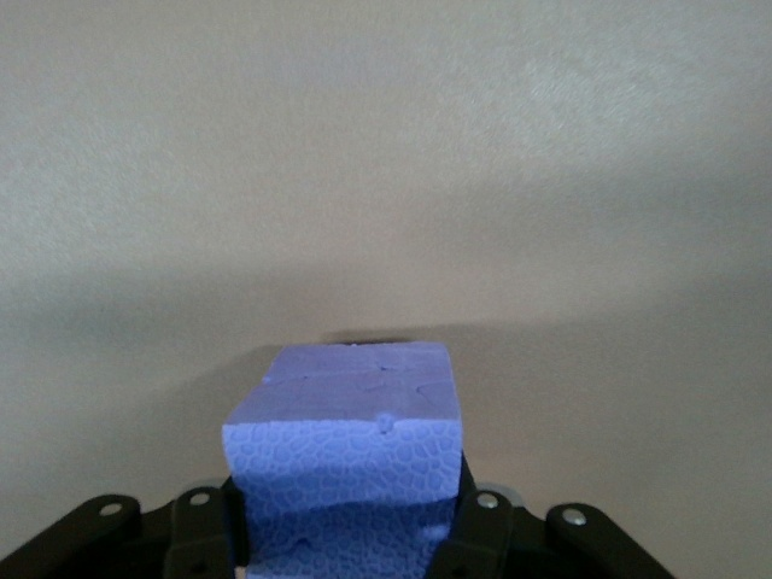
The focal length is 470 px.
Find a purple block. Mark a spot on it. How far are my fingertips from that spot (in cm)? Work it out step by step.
Where the fingertips would meet: at (360, 471), depth ≈ 16.4 cm
Purple block: at (344, 443), depth ≈ 11.3 cm
Forward = object depth - fingertip depth = 11.3 - 16.4 = -5.1 cm
Right of the fingertips ≈ -0.1 cm
Down from the fingertips ≈ -2.6 cm
Total distance = √(forward² + right² + down²) = √((-5.1)² + (-0.1)² + (-2.6)²) = 5.7 cm
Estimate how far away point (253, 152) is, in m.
0.176
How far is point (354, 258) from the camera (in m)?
0.186
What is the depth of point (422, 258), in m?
0.188
